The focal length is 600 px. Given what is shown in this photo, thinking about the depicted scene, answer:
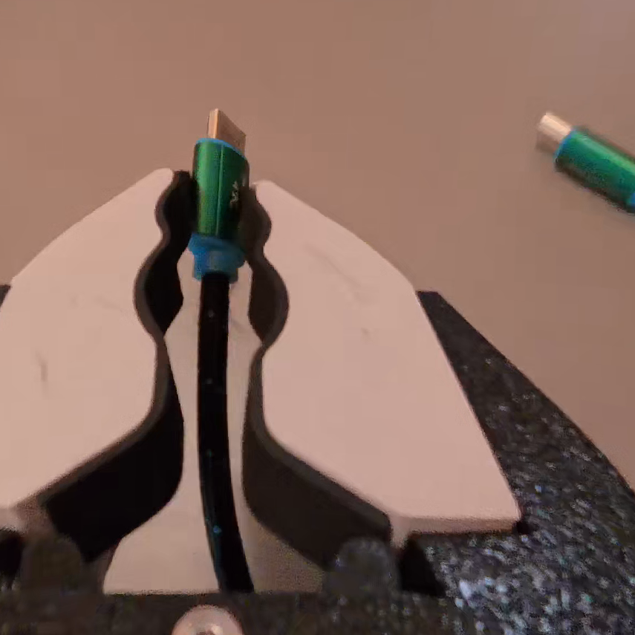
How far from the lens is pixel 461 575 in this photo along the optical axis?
6.5 cm

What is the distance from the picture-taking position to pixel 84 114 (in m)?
0.24

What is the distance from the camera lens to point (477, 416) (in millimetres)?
81

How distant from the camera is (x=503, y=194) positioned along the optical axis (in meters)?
0.21

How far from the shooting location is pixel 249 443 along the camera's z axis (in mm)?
77

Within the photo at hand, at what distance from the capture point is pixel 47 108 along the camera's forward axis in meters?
0.24
